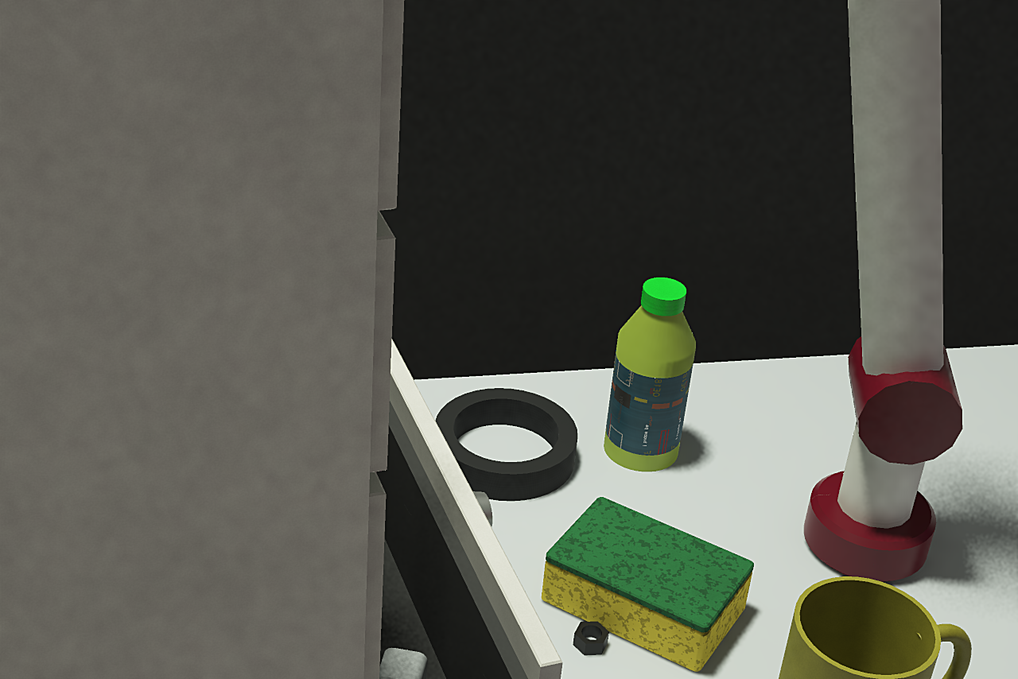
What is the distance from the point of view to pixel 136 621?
643 millimetres

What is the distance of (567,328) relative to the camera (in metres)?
1.407

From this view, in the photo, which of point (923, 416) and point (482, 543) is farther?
point (923, 416)

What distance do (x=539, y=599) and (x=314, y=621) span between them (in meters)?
0.333

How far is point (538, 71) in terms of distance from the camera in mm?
1258

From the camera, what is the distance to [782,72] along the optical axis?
4.282 feet

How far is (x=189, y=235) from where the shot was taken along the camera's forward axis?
21.81 inches

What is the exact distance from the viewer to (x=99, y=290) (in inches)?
21.79

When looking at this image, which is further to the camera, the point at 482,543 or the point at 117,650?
the point at 482,543

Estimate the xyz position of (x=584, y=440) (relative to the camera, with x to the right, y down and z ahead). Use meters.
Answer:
(0.056, 0.075, 1.138)

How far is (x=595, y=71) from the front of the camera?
1.269 meters

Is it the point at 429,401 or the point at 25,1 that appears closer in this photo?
the point at 25,1

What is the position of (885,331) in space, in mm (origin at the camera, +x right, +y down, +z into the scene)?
(231, -5, 944)

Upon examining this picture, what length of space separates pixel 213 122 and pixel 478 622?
1.267 feet

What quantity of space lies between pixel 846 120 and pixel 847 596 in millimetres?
581

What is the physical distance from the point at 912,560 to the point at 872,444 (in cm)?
10.2

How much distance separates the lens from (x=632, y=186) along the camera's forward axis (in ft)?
4.387
